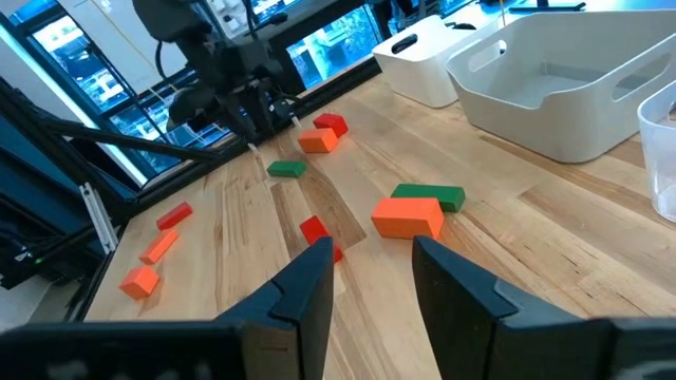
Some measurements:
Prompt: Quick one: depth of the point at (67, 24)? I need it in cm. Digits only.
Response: 294.7

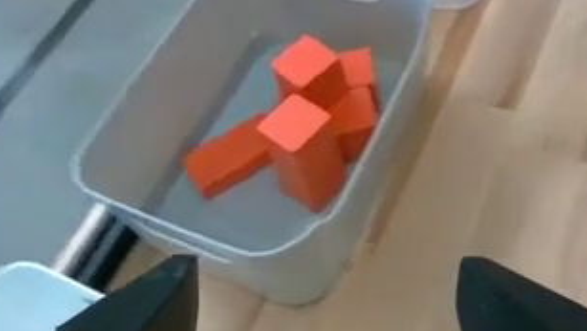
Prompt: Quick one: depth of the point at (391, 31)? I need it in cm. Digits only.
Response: 38.6

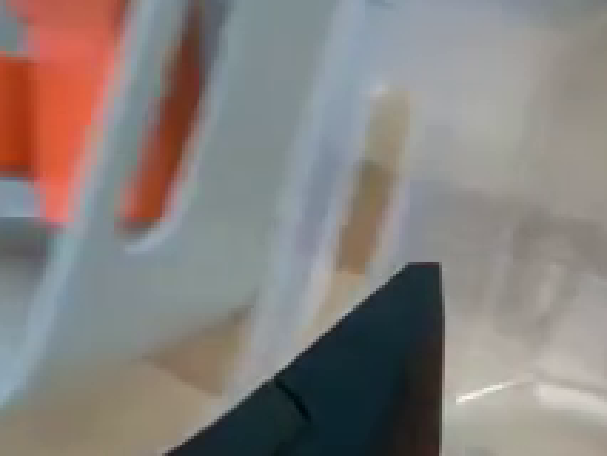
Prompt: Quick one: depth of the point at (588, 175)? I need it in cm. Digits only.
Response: 20.6

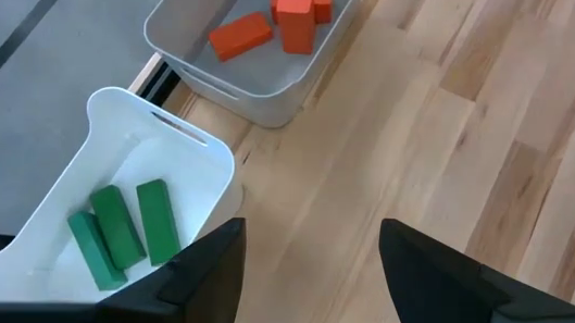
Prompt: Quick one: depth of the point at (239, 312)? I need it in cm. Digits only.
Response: 29.2

